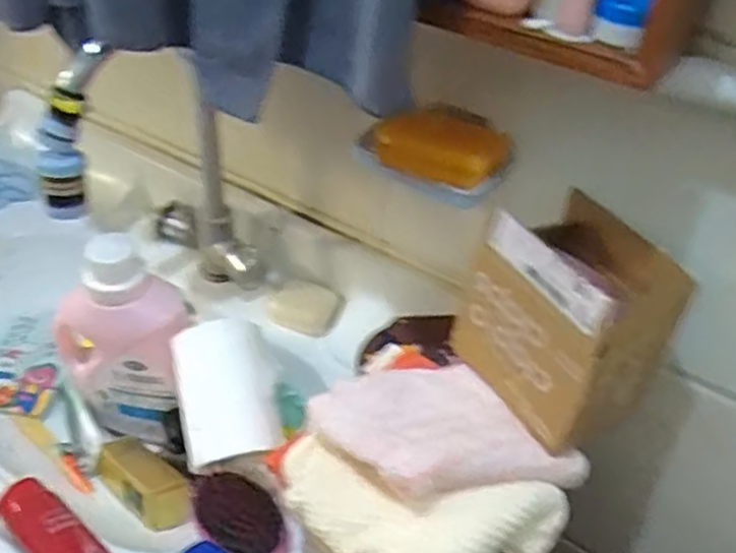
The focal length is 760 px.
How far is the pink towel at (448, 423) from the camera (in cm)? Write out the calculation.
Edge pixels: (307, 404), (589, 472)
Physical size ≈ 23.7 cm
Size in pixels = √((589 - 307)² + (472 - 404)²) = 290 px
Depth = focal length × physical size / size in pixels = 760 × 23.7 / 290 = 62.1 cm
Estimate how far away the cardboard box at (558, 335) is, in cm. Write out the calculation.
Edge pixels: (645, 237), (512, 412)
Physical size ≈ 19.0 cm
Size in pixels = √((645 - 512)² + (412 - 237)²) = 220 px
Depth = focal length × physical size / size in pixels = 760 × 19.0 / 220 = 65.6 cm
